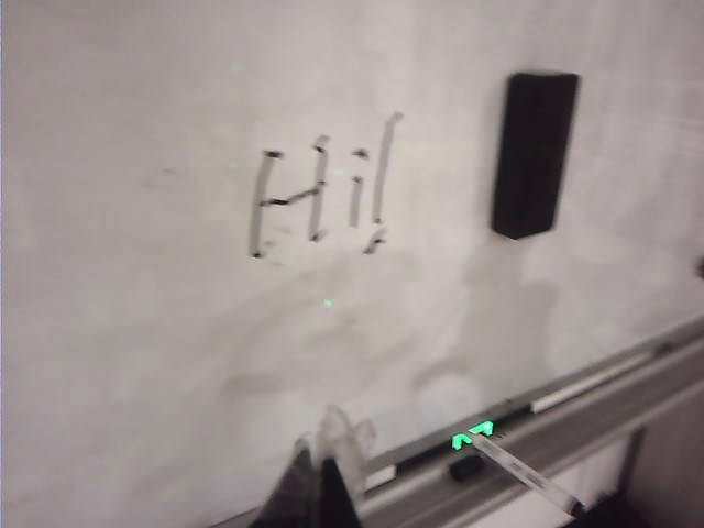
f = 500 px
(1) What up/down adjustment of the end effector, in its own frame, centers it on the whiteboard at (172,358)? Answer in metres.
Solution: Down 0.122m.
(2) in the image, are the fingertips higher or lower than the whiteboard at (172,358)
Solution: Lower.
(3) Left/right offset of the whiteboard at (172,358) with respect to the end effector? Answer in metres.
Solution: Left 0.110m.
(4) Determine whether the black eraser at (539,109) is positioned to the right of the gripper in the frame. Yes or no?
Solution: Yes.
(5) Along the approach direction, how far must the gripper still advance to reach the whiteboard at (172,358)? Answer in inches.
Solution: 7.0in.
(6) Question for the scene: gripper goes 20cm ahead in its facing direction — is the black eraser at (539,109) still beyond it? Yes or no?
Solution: Yes.
